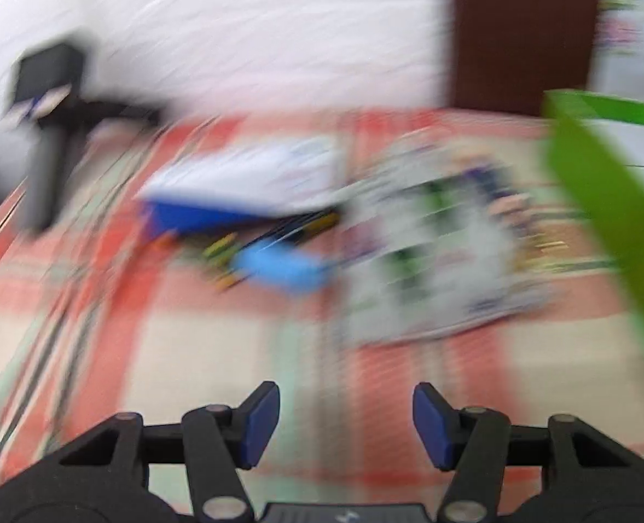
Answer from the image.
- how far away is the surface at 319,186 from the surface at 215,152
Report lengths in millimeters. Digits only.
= 155
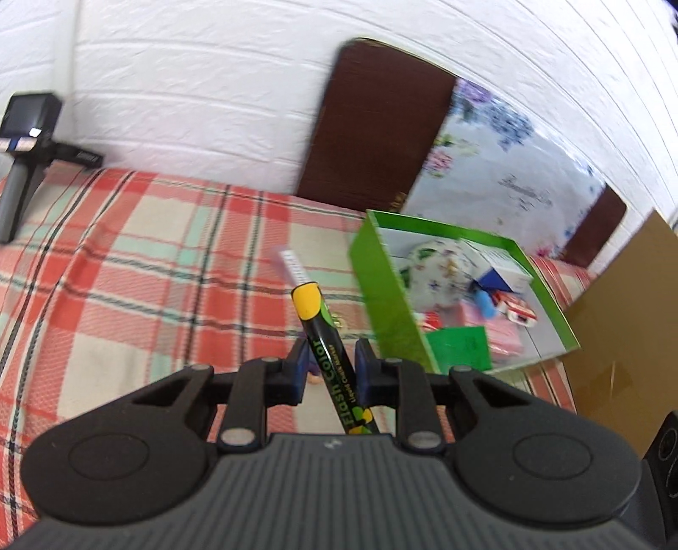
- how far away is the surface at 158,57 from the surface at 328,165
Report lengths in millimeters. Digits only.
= 285
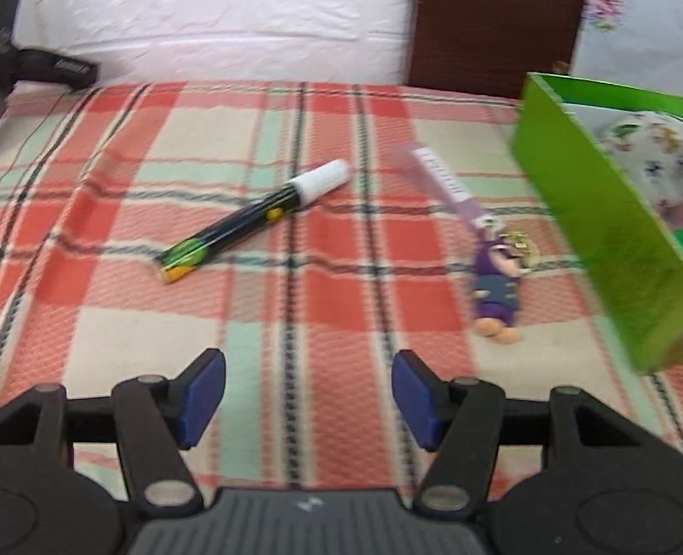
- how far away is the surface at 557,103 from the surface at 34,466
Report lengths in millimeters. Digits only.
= 312
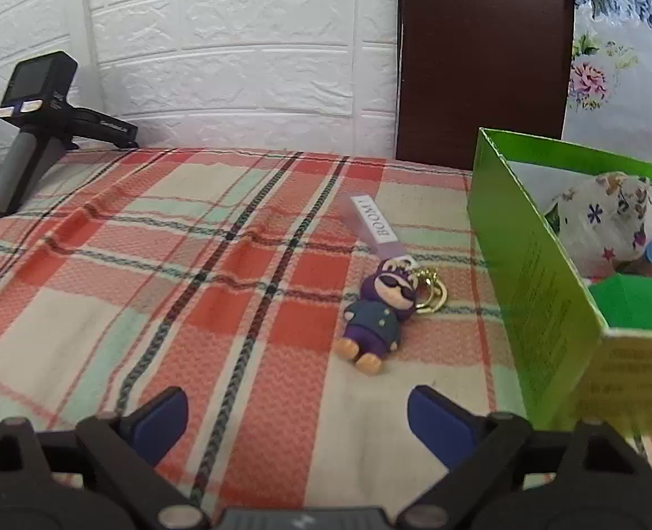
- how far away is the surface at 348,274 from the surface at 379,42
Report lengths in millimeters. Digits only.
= 267
